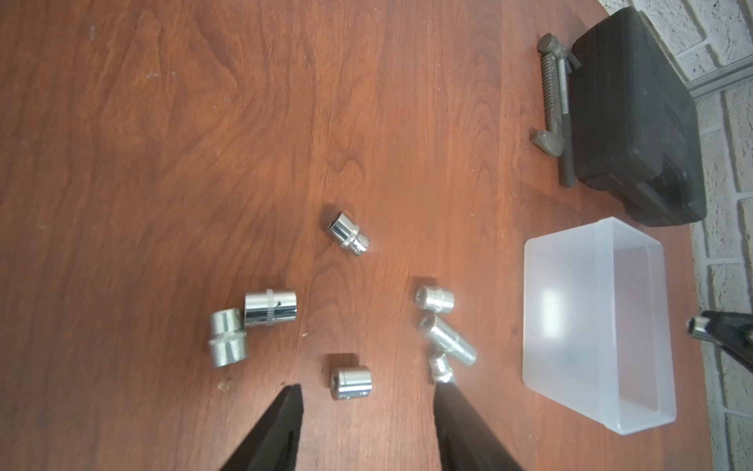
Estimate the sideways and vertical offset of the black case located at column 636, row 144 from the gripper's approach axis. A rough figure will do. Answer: Move 28 cm right and 5 cm up.
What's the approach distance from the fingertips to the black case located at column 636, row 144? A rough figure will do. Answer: 22 cm or so.
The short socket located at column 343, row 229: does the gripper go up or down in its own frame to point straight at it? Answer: It's up in the gripper's frame.
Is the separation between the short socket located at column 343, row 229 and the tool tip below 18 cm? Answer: Yep.
